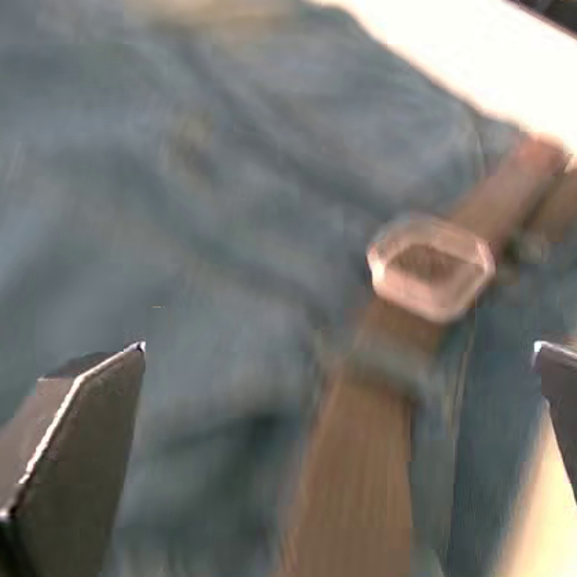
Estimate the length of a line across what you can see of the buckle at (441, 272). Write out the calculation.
Actual size: about 5.1 cm
Endpoints: (373, 240), (480, 291)
Size in pixels = sqrt((480 - 373)^2 + (291 - 240)^2) = 119 px
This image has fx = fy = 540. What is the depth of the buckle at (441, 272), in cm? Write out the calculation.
Depth = focal length * actual size / size in pixels = 540 * 5.1 / 119 = 23.1 cm
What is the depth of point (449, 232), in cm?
25.0
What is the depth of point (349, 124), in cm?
33.5
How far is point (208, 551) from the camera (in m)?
0.152
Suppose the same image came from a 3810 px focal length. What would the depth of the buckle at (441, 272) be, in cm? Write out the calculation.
Depth = focal length * actual size / size in pixels = 3810 * 5.1 / 119 = 163.3 cm
